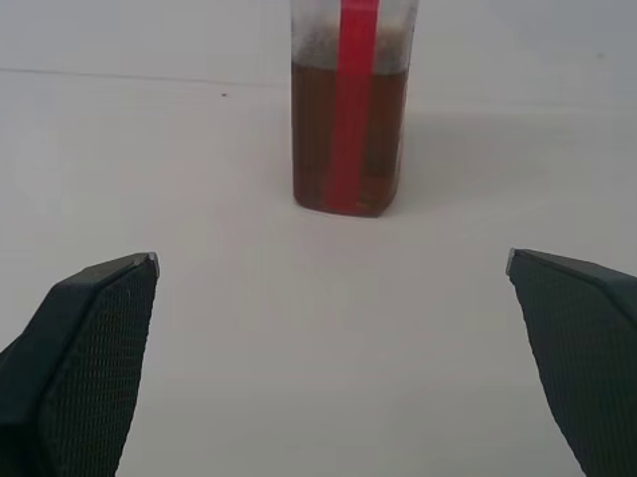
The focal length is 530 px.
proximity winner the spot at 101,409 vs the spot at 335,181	the spot at 101,409
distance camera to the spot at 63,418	6.1 cm
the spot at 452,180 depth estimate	23.1 cm
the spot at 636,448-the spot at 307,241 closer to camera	the spot at 636,448
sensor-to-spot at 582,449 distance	8.0 cm
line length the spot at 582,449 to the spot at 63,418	7.3 cm
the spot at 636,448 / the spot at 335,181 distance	14.7 cm
